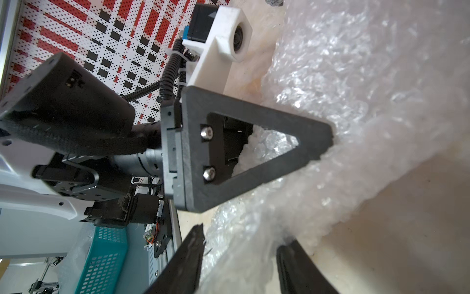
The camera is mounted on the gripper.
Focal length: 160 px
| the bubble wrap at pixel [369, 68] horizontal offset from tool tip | Right by 5.8 cm. |
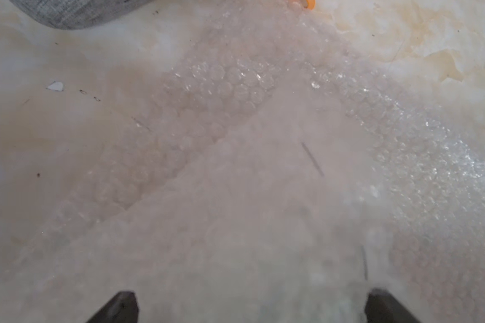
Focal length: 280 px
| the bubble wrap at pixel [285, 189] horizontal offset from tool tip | Right by 2.4 cm. |
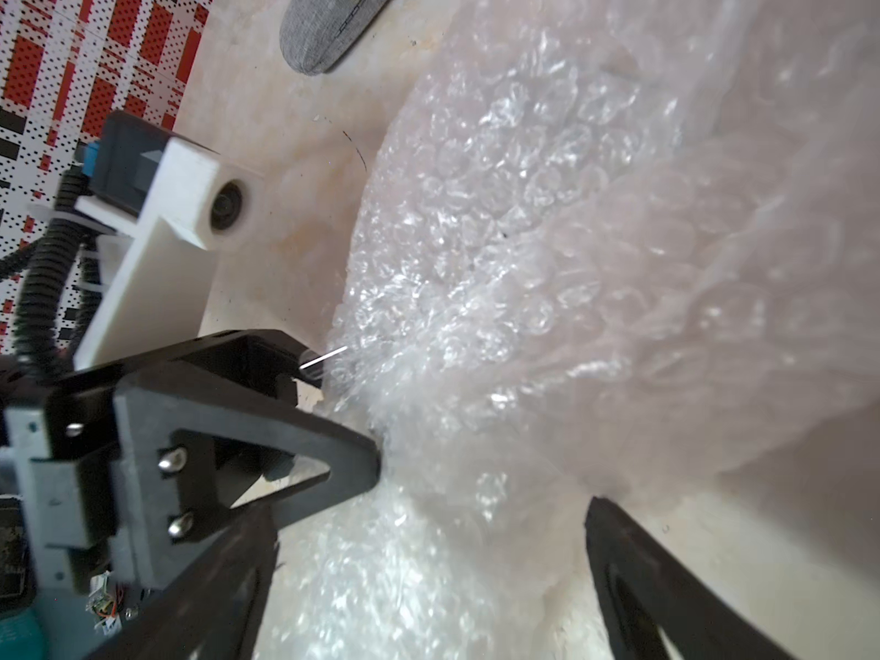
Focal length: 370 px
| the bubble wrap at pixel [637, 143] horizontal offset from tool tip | Right by 5.0 cm. |
